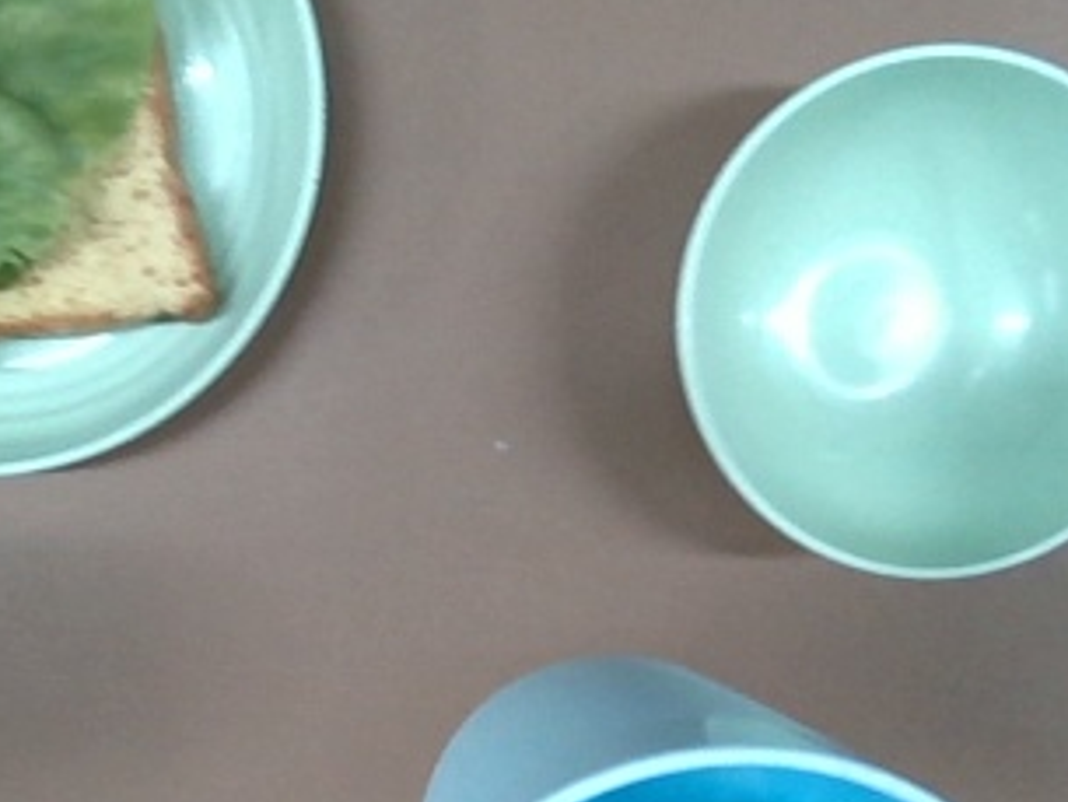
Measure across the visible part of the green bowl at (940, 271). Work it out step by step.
Real size ≈ 13.4 cm
Edge pixels: (940, 47), (940, 576)
Size in pixels = 576 − 47 = 529 px
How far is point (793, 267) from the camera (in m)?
0.385
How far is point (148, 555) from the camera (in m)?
0.403
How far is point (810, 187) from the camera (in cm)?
37.6
